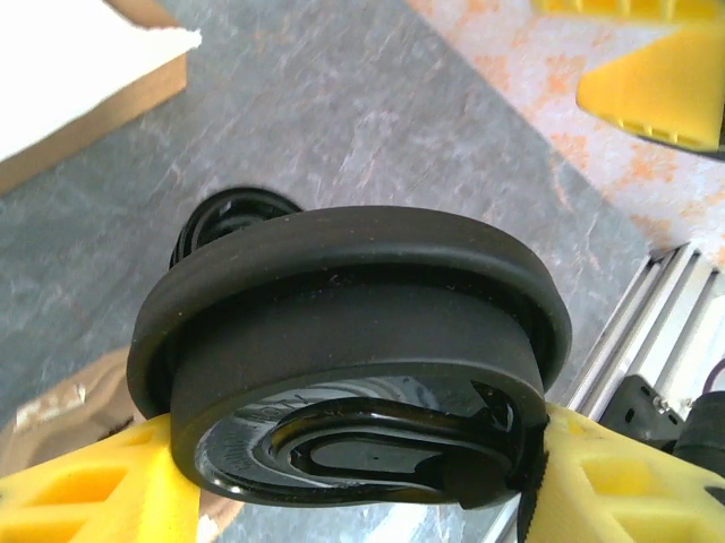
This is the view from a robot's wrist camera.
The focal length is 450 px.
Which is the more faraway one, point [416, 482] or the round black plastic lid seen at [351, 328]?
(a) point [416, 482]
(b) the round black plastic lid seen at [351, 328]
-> a
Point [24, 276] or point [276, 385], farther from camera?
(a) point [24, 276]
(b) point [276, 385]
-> a
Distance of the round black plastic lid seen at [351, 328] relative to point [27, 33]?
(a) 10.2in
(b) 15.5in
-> b
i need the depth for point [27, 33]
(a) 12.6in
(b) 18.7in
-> a
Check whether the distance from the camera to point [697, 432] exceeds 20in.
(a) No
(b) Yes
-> a
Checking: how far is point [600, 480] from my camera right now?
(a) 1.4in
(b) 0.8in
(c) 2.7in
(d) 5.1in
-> c
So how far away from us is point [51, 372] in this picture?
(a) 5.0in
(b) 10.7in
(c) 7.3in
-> b
